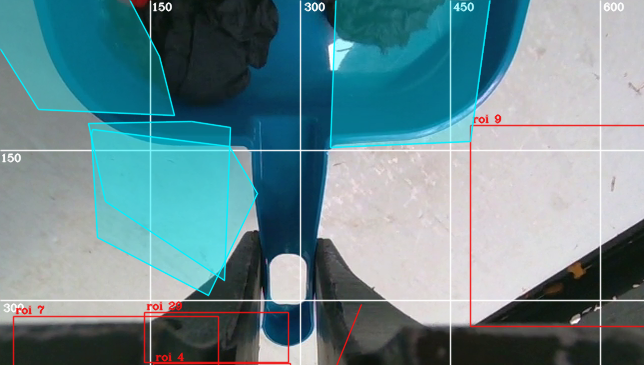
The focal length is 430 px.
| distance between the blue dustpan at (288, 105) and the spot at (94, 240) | 0.121 m |
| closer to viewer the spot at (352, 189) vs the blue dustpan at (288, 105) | The blue dustpan at (288, 105) |
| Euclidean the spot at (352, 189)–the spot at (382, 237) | 0.028 m |
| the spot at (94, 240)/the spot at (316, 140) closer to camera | The spot at (316, 140) |
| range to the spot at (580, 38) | 0.163 m |
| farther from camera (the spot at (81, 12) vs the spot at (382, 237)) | The spot at (382, 237) |
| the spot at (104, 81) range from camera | 0.109 m |
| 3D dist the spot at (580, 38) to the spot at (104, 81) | 0.162 m |
